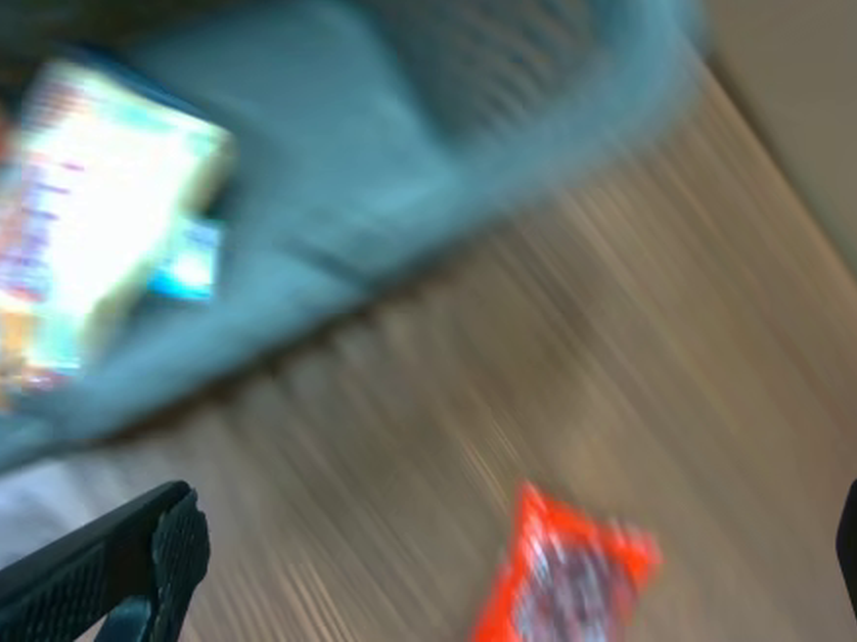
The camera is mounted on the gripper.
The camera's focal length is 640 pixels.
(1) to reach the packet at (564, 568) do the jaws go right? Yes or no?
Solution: yes
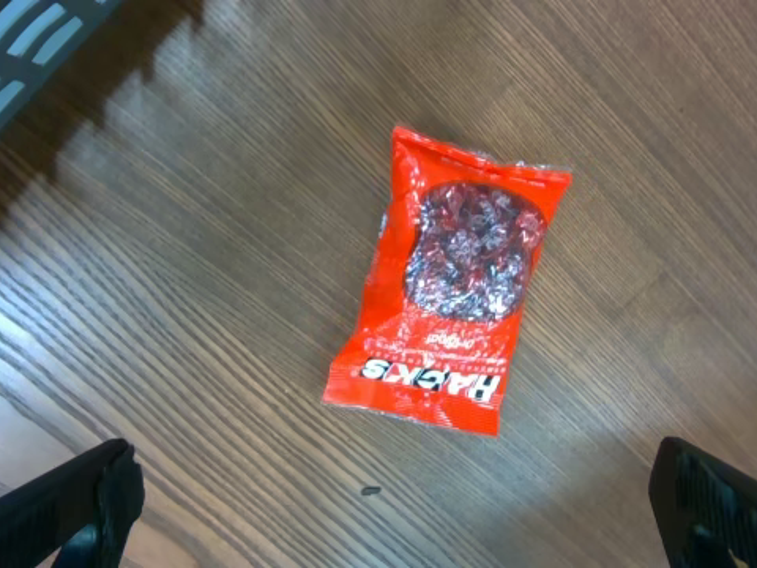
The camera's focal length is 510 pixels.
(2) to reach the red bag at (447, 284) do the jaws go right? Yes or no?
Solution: yes
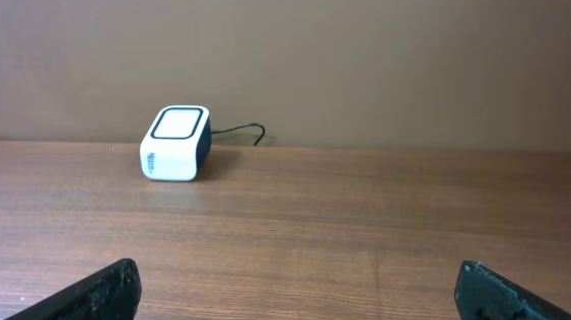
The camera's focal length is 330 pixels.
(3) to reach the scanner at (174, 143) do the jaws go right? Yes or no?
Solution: no
